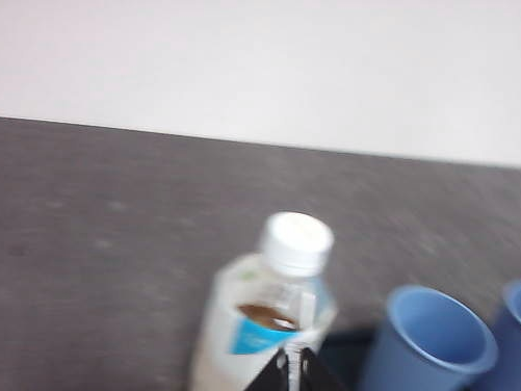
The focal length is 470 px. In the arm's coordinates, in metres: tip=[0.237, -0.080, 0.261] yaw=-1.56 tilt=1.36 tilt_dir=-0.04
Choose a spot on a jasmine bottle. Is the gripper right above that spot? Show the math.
Jasmine bottle: pixel (256, 329)
Going straight down, the gripper lands: below the image
Gap right in the image ≈ -0.005 m
Gap up in the image ≈ 0.079 m
Image right, in the arm's axes = (cos(yaw), sin(yaw)) = (cos(-1.56), sin(-1.56)) = (0.011, -1.000)
Image up, in the arm's axes = (-sin(yaw), cos(yaw)) = (1.000, 0.011)
Move = gap right · image right + gap up · image up = -0.005 · (0.011, -1.000) + 0.079 · (1.000, 0.011) = (0.079, 0.006) m
New position = tip + move = (0.237, -0.080) + (0.079, 0.006) = (0.316, -0.074) m
Distance to move = √(0.079² + 0.006²) = 0.079 m
Lined up (within 0.02 m)? 0.079 ≥ 0.02, so no
